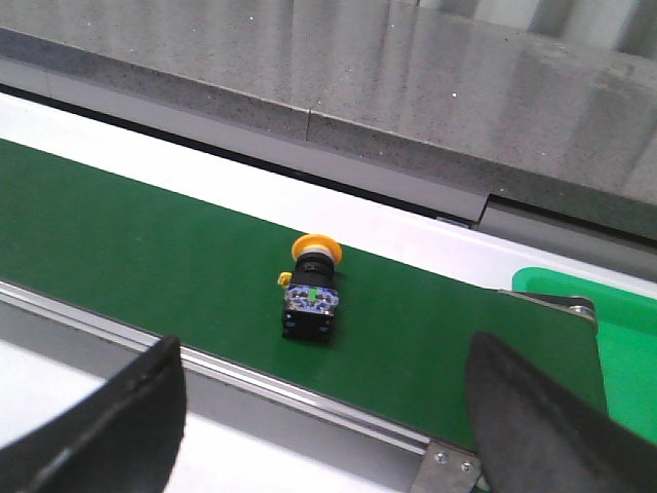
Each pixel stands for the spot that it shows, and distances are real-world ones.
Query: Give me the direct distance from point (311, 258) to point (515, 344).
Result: 0.161 metres
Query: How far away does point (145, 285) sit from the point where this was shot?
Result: 0.367 metres
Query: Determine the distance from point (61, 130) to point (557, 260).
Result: 0.618 metres
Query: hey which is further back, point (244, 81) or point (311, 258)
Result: Point (244, 81)
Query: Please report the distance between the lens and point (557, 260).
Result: 0.578 metres
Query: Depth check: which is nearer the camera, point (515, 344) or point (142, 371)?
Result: Point (142, 371)
